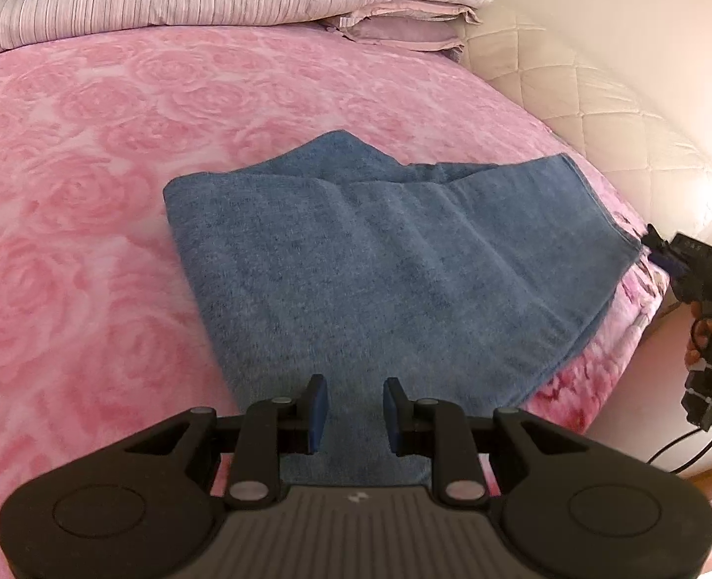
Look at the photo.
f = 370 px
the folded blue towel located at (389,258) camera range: 26.1 centimeters.
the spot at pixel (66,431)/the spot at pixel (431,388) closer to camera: The spot at pixel (66,431).
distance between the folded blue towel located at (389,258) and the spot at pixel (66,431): 22.8 centimeters.
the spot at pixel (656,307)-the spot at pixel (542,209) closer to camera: The spot at pixel (542,209).
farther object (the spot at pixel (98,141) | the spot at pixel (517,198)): The spot at pixel (517,198).
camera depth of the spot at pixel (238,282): 19.5 centimeters.
